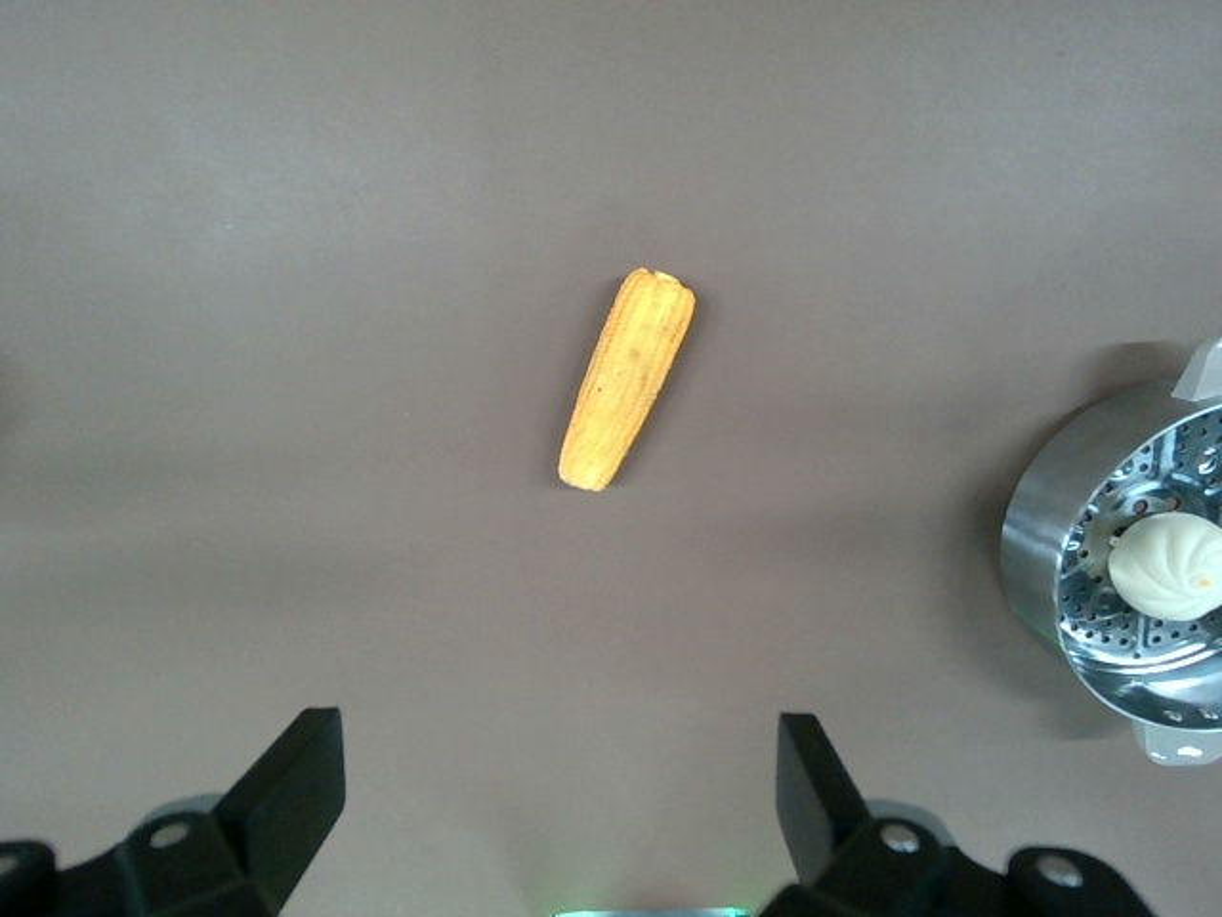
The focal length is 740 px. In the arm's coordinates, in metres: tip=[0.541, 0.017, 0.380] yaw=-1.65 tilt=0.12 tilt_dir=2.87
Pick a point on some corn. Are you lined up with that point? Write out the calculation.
Corn: pixel (652, 314)
Going straight down, the gripper lands at: (606, 429)
Gap right in the image ≈ 0.031 m
Gap up in the image ≈ 0.077 m
Image right, in the arm's axes = (cos(yaw), sin(yaw)) = (cos(-1.65), sin(-1.65)) = (-0.079, -0.997)
Image up, in the arm's axes = (-sin(yaw), cos(yaw)) = (0.997, -0.079)
Move = gap right × image right + gap up × image up = 0.031 × (-0.079, -0.997) + 0.077 × (0.997, -0.079) = (0.074, -0.037) m
New position = tip + move = (0.541, 0.017) + (0.074, -0.037) = (0.615, -0.020) m
Distance to move = √(0.074² + (-0.037)²) = 0.083 m
Lined up (within 0.02 m)? 0.083 ≥ 0.02, so no
